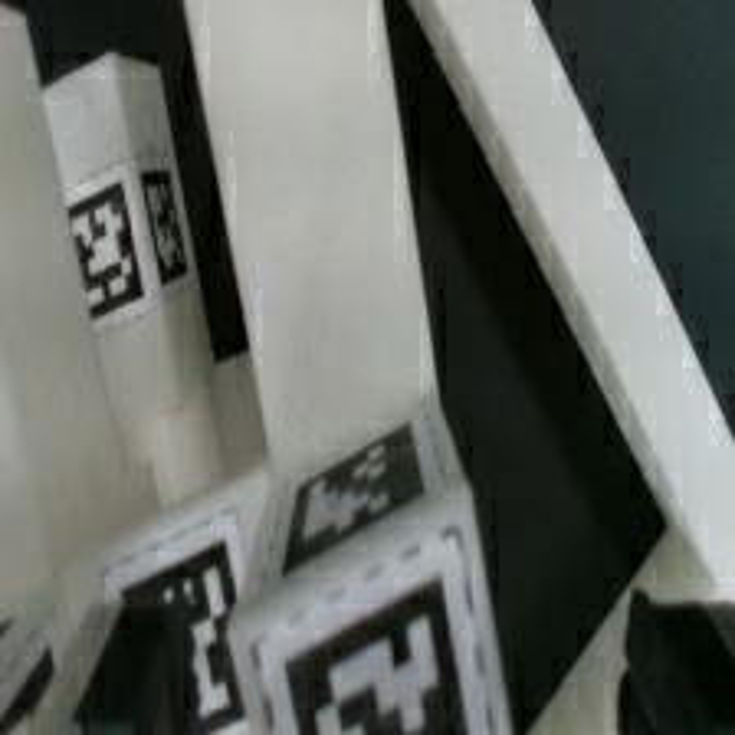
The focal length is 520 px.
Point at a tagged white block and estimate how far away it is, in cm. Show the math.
Location: (388, 631)
Endpoints: (236, 653), (488, 609)
Span in the image = sqrt((488 - 236)**2 + (653 - 609)**2) = 256 px
Physical span ~ 3.1 cm
Distance from the camera = focal length * physical span / span in the image = 520 * 3.1 / 256 = 6.3 cm
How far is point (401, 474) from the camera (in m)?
0.073
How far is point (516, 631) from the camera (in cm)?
20.5
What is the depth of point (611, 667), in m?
0.191
